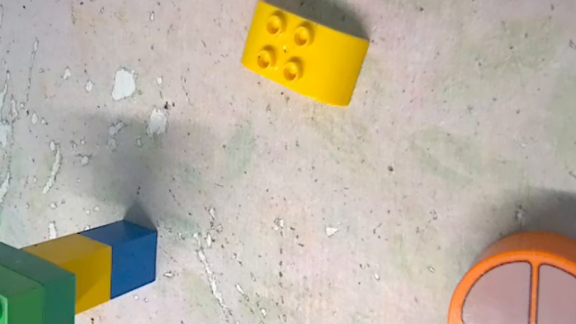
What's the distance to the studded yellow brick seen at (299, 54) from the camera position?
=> 26.5 centimetres.
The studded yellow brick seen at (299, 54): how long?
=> 5.7 centimetres.
